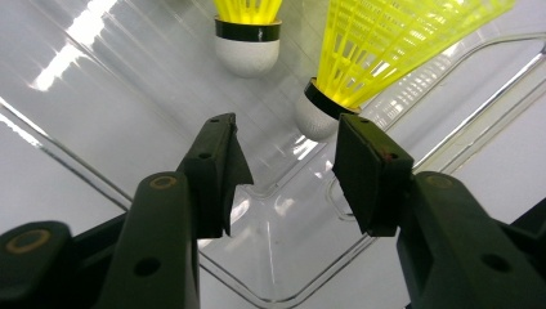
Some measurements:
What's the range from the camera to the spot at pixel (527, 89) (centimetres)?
7.7cm
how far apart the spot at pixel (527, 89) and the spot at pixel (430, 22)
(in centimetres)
3.5cm
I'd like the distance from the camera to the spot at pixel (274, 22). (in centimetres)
10.7cm
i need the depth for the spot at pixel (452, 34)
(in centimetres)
9.2cm
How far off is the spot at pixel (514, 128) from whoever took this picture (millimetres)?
165mm
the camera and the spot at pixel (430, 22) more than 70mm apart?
yes
